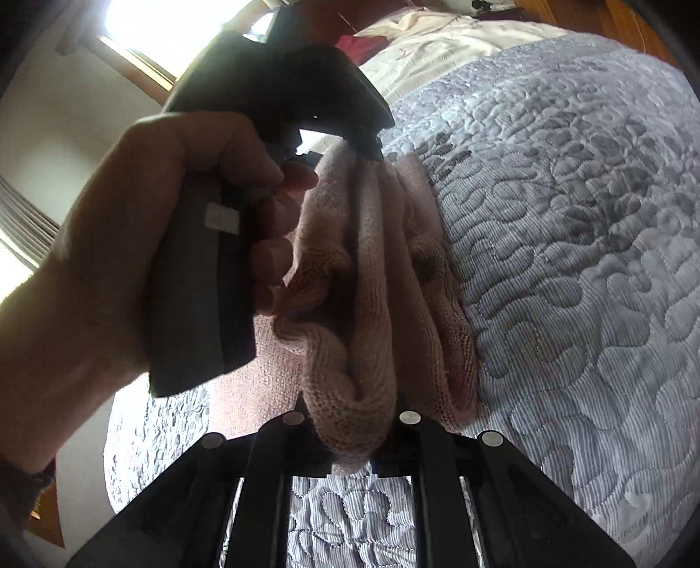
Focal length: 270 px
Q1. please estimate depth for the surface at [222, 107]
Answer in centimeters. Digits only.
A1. 7.8

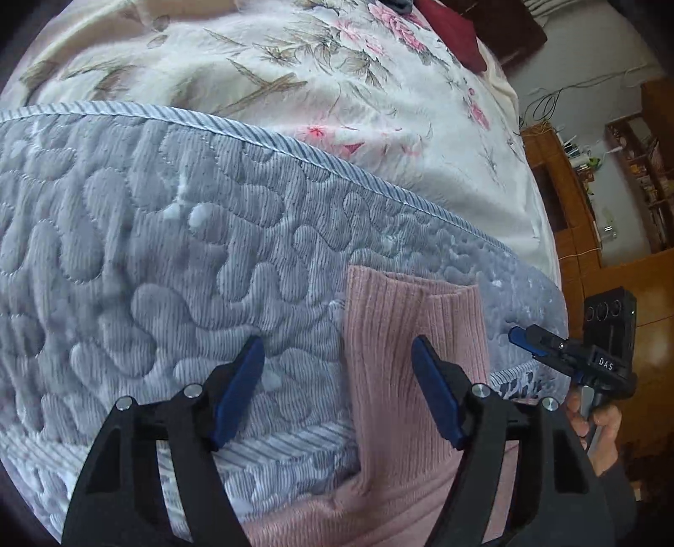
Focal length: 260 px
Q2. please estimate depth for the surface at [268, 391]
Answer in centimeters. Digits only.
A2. 11.4

